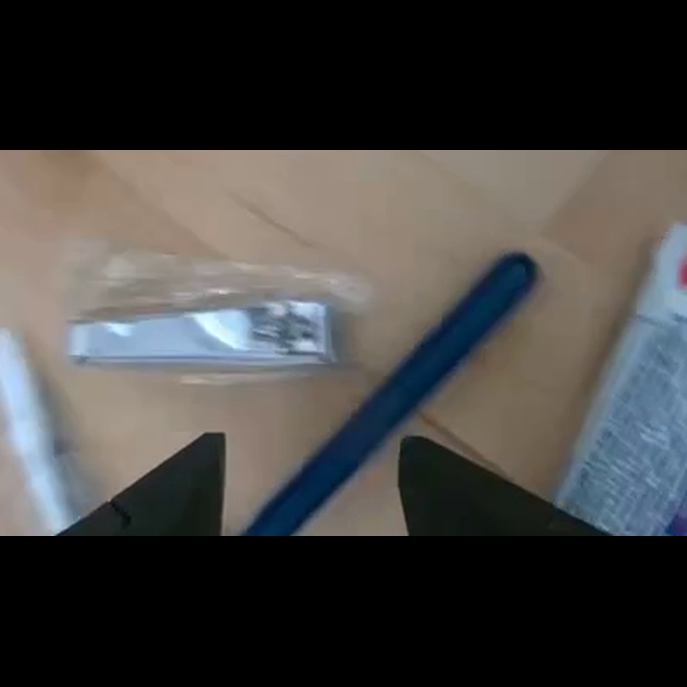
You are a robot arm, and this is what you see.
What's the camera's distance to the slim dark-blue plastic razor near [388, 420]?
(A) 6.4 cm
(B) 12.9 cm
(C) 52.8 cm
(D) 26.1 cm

(B) 12.9 cm

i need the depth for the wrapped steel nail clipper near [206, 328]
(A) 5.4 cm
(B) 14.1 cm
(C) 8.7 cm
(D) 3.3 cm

(B) 14.1 cm

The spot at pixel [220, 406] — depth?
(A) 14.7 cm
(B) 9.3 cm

(A) 14.7 cm

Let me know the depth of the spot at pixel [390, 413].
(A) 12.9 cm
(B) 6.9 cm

(A) 12.9 cm

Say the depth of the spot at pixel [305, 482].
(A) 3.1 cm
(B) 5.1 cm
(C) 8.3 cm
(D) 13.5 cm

(D) 13.5 cm

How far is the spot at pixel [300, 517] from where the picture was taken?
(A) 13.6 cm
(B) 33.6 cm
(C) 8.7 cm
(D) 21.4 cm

(A) 13.6 cm

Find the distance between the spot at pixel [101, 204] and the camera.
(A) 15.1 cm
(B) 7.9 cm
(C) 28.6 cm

(A) 15.1 cm

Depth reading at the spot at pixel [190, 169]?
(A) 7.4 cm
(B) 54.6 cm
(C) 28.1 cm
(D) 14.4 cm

(D) 14.4 cm

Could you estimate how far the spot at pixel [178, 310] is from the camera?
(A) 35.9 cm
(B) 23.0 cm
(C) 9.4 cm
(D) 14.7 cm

(D) 14.7 cm

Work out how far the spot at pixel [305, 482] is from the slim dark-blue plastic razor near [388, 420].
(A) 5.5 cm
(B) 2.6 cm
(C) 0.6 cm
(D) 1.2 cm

(B) 2.6 cm

